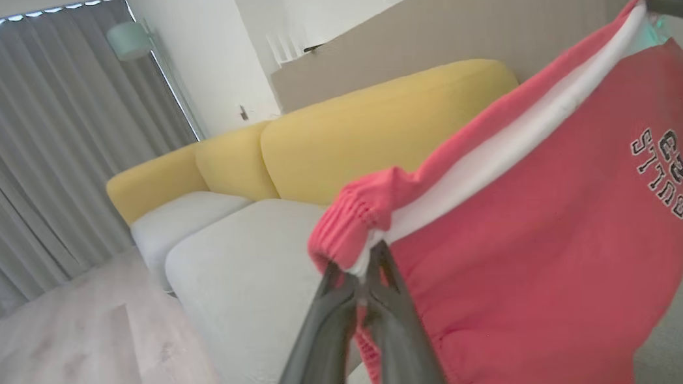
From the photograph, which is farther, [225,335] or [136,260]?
[136,260]

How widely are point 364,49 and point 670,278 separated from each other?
1202 millimetres

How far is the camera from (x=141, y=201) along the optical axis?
239.0 cm

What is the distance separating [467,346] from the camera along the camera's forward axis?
131 mm

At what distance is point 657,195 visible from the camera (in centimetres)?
18.1

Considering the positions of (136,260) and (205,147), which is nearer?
(205,147)

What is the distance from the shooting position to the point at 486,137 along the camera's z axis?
0.126m

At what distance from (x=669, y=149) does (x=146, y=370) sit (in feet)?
5.150

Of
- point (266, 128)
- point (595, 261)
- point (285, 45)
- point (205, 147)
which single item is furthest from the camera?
point (205, 147)

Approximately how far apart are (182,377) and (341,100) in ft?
3.639

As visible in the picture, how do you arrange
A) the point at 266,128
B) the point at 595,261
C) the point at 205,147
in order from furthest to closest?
the point at 205,147, the point at 266,128, the point at 595,261

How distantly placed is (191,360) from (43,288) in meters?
2.459

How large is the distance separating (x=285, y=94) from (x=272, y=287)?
130.0 centimetres

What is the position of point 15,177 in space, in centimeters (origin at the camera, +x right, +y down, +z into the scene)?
(-258.6, -12.2, 257.7)

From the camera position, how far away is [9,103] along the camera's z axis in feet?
8.406

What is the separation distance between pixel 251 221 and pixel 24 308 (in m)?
2.608

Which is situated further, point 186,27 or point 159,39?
point 159,39

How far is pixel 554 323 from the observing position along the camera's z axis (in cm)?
14.2

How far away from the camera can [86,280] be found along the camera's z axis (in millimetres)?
2559

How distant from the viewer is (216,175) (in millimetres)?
2223

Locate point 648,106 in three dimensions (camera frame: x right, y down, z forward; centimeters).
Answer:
(19.9, -5.6, 19.4)

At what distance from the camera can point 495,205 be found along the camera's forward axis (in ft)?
0.460

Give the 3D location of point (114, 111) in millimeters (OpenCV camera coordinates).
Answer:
(-2018, -717, 2969)
